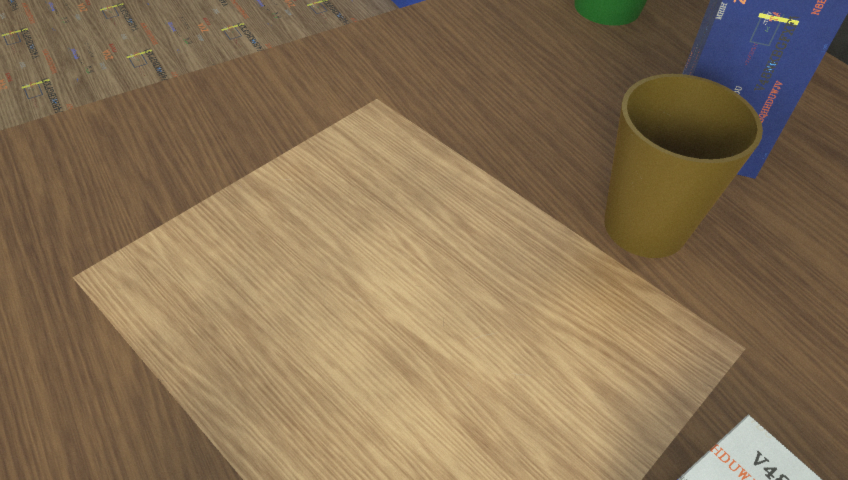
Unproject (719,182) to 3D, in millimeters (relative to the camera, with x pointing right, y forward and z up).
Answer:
(169, 393, 33)

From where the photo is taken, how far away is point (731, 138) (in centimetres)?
42.2

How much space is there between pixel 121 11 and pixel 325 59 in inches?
67.09

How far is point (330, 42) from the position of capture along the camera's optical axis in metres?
0.606

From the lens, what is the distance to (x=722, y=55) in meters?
0.448

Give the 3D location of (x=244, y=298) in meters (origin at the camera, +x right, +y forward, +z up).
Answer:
(-0.112, 0.426, -0.036)

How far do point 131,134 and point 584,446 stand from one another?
1.292 feet

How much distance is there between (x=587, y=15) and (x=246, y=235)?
385mm

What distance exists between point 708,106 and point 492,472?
0.852ft

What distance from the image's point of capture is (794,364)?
1.337 feet

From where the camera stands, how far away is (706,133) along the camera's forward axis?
43.8cm

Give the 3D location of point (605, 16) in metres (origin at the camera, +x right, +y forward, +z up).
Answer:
(0.167, 0.629, 0.205)

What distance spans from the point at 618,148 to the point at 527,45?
229 millimetres

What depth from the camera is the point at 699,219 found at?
0.428 metres

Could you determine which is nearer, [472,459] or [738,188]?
[472,459]

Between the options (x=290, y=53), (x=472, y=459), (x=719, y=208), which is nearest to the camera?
(x=472, y=459)

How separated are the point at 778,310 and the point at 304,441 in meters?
0.302

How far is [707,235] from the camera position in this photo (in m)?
0.472

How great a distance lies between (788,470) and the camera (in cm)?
32.2

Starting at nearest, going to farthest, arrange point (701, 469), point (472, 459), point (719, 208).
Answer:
point (701, 469) → point (472, 459) → point (719, 208)

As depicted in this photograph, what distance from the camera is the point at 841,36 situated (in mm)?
713

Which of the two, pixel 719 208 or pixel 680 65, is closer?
pixel 719 208
